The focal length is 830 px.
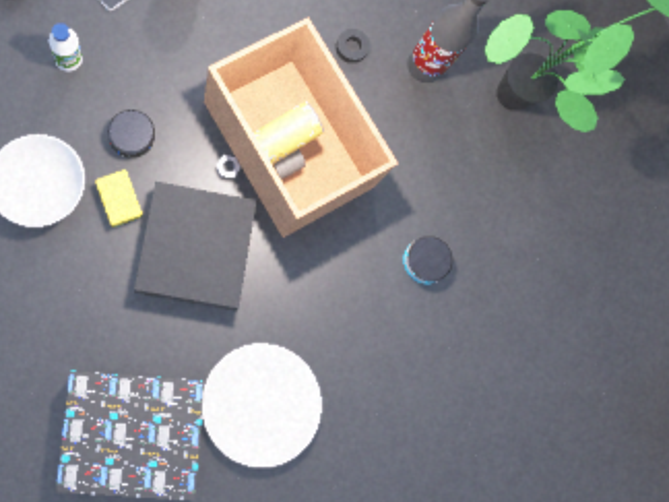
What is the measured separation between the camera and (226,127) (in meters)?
1.48

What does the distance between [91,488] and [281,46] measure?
819 millimetres

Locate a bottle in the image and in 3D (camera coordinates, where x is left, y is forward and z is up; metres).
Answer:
(447, 38), at (-0.193, 1.451, 0.372)

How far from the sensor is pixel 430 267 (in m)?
1.53

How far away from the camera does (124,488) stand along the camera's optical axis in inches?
52.56

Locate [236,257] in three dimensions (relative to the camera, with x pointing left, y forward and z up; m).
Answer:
(0.176, 1.450, -0.011)

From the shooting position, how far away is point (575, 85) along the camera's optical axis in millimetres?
1398

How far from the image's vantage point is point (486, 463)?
152.7 centimetres

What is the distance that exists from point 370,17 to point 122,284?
715 millimetres

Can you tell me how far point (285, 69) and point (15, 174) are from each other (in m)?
0.55

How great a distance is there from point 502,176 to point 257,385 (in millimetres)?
621

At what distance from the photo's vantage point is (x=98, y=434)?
134.0 cm

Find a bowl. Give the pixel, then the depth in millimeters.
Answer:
(36, 180), 1444 millimeters

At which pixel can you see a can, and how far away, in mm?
(428, 259), 1535 mm

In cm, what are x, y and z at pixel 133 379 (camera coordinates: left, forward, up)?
(33.9, 136.6, -21.4)

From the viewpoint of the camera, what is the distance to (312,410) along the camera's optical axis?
1464 millimetres

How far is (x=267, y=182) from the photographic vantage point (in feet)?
4.65
